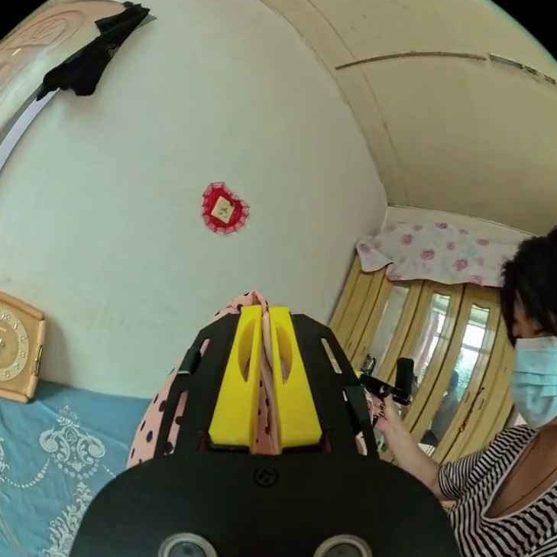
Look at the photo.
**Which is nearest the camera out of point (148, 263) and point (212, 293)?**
Looks like point (148, 263).

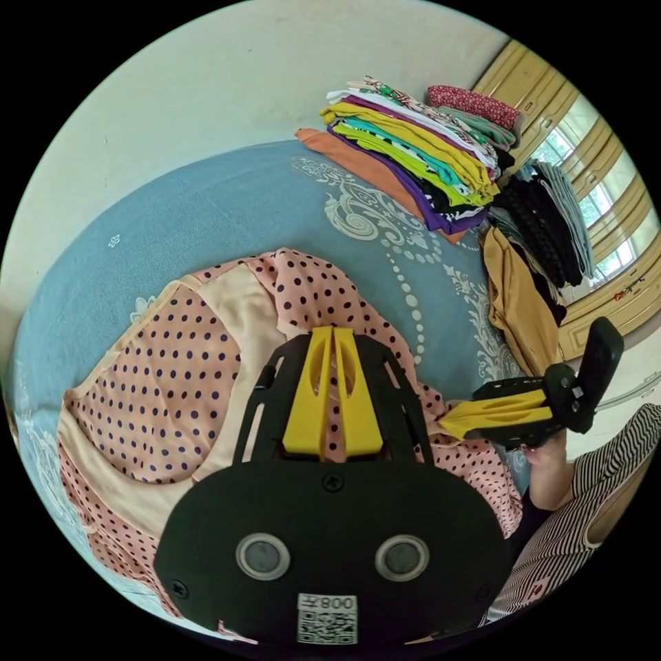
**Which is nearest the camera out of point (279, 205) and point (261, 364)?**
Looks like point (261, 364).

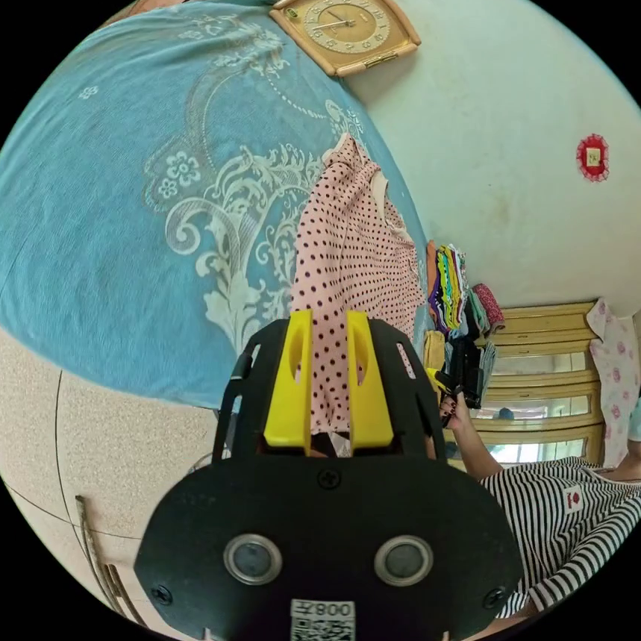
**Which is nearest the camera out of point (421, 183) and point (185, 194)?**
Looks like point (185, 194).

